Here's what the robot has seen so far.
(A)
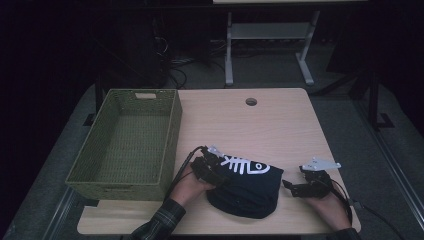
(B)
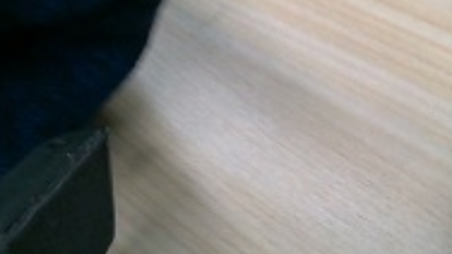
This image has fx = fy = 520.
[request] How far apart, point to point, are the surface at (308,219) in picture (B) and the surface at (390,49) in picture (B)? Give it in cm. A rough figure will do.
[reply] About 5 cm.
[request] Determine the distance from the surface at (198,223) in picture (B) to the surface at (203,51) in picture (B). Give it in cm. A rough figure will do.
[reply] About 4 cm.
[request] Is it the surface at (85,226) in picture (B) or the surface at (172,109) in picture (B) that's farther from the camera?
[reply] The surface at (172,109) in picture (B).
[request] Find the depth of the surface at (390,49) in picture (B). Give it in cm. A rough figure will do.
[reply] About 13 cm.
